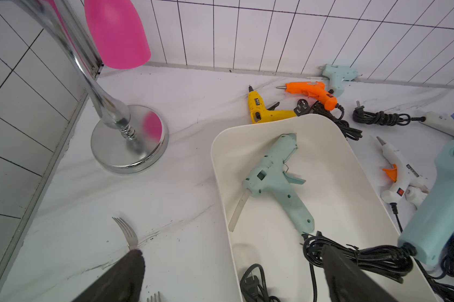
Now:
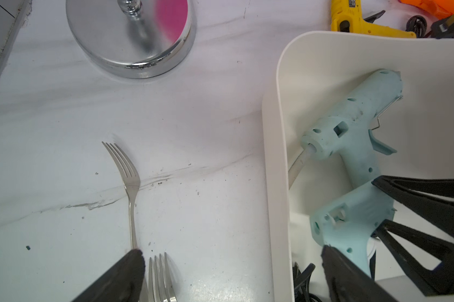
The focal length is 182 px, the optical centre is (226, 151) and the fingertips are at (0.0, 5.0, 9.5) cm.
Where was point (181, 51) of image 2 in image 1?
[160, 150]
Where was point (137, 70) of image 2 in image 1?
[134, 167]
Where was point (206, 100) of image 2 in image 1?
[179, 176]
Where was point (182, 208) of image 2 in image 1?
[168, 253]
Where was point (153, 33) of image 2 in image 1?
[142, 143]
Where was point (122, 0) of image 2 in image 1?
[123, 132]
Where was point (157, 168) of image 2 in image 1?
[149, 228]
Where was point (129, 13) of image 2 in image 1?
[127, 137]
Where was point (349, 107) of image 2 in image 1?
[264, 161]
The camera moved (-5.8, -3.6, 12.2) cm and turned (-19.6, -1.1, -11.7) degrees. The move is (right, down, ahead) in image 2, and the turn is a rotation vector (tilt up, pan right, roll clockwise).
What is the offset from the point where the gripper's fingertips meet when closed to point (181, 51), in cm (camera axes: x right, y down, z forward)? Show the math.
Same point in image 1: (160, 150)
Lens distortion: small, but non-square pixels can throw off triangulation
Depth by eye ≈ 23.3 cm
Right of the camera ≈ -5.8 cm
Down from the camera ≈ -12.0 cm
From the fingertips = (right, down, depth) − fingertips = (-5.8, -12.0, 23.3) − (0.0, 5.0, 9.5) = (-5.8, -17.0, 13.8) cm
Between the fingers? no
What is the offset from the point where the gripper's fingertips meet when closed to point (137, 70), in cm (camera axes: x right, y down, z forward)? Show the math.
Same point in image 1: (134, 167)
Lens distortion: small, but non-square pixels can throw off triangulation
Depth by eye ≈ 22.0 cm
Right of the camera ≈ -10.8 cm
Down from the camera ≈ -9.3 cm
From the fingertips = (right, down, depth) − fingertips = (-10.8, -9.3, 22.0) − (0.0, 5.0, 9.5) = (-10.8, -14.3, 12.5) cm
Between the fingers? no
